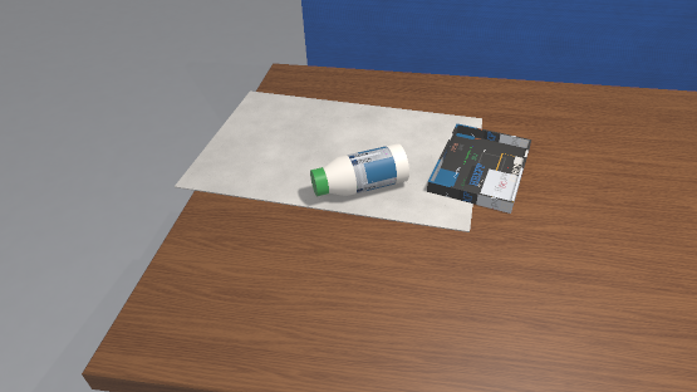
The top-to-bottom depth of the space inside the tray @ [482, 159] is 0.013 m.
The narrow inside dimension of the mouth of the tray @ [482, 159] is 0.091 m.
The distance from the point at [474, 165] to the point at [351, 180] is 0.160 m.
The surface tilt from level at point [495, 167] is 0 deg.
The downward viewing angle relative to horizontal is 42 deg.
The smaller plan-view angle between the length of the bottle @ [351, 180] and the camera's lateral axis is 18 deg.
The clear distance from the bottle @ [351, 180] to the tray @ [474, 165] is 0.021 m.
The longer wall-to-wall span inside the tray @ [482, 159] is 0.119 m.
